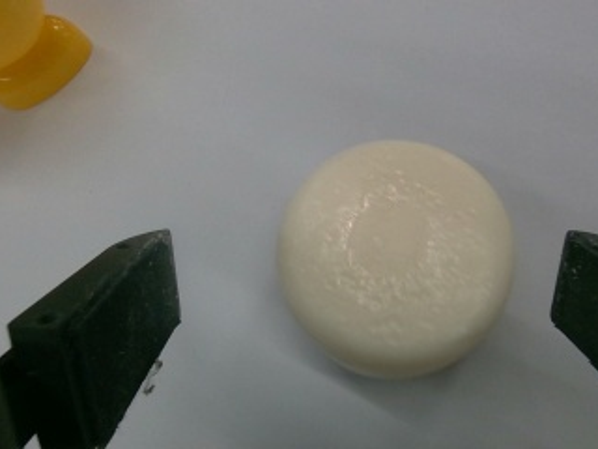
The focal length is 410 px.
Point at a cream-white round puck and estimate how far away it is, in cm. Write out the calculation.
Location: (395, 255)
Edges: (313, 172), (479, 339)
Size in pixels = sqrt((479 - 313)**2 + (339 - 172)**2) = 235 px
Actual size ~ 6.1 cm
Depth = focal length * actual size / size in pixels = 410 * 6.1 / 235 = 10.6 cm
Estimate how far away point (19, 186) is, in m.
0.175
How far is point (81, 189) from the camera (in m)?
0.169
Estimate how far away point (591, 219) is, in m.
0.132
